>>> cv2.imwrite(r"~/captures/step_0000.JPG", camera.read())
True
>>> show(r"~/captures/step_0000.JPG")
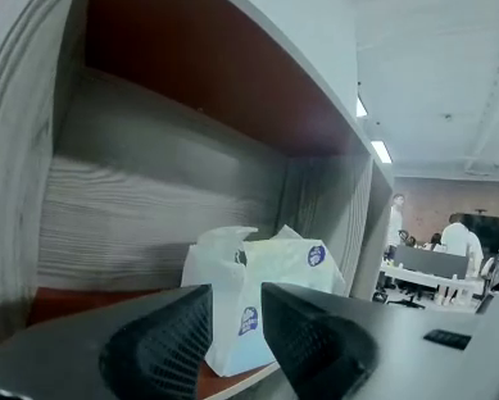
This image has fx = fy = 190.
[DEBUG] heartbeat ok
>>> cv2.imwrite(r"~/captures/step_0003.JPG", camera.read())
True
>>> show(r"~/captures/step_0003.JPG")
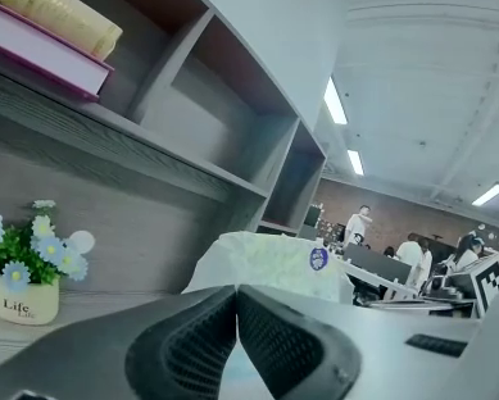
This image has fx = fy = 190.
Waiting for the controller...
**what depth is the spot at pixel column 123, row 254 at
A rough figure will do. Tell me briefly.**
Its depth is about 36 cm.

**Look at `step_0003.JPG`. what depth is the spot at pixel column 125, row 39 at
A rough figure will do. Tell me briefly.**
About 23 cm from the camera.

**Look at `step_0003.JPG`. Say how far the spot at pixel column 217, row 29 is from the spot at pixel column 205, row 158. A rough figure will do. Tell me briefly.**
My estimate is 28 cm.

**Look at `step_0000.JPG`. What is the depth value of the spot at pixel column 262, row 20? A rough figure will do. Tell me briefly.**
I'd say 8 cm.

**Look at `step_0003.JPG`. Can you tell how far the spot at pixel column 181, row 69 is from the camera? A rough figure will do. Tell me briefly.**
Roughly 33 cm.

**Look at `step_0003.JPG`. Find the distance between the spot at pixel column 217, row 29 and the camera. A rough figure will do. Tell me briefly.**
I'd estimate 24 cm.

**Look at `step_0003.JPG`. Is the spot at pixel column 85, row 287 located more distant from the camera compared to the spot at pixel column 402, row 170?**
no

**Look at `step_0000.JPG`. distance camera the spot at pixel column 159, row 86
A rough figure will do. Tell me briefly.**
It's about 15 cm away.

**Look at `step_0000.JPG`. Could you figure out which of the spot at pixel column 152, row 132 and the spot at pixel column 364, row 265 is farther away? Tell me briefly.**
The spot at pixel column 364, row 265 is farther.

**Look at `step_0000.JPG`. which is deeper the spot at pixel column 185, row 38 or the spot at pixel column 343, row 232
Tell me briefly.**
The spot at pixel column 343, row 232 is the more distant one.

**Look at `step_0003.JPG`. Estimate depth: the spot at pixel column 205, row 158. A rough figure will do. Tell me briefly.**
About 45 cm.

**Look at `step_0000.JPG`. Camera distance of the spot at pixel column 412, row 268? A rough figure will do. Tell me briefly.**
172 cm.

